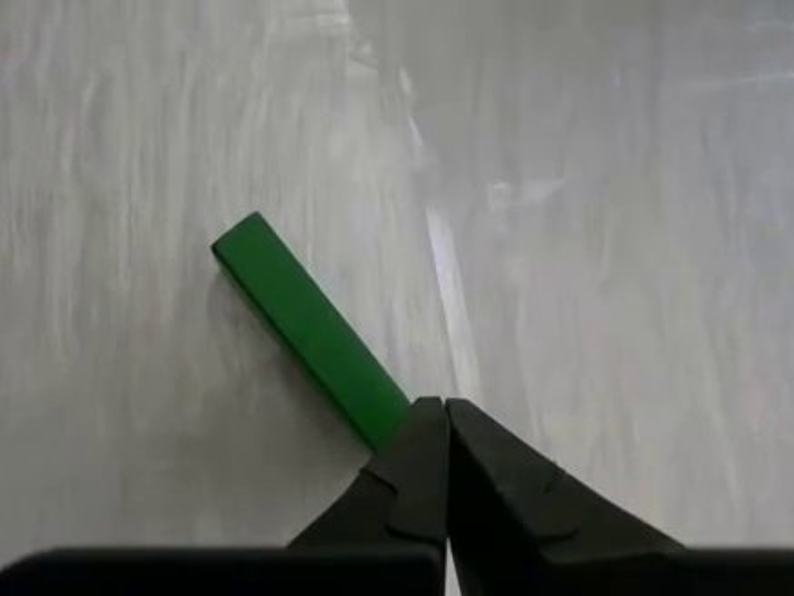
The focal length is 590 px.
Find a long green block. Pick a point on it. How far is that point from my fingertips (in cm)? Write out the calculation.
Where the fingertips would meet: at (433, 429), depth ≈ 10.9 cm
Long green block: at (306, 327), depth ≈ 14.9 cm
Forward = object depth - fingertip depth = 14.9 - 10.9 = 4.0 cm
Right of the fingertips ≈ -2.8 cm
Down from the fingertips ≈ -1.9 cm
Total distance = √(forward² + right² + down²) = √(4.0² + (-2.8)² + (-1.9)²) = 5.2 cm
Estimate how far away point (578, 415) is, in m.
0.173
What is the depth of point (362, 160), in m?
0.174
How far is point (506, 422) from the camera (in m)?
0.169
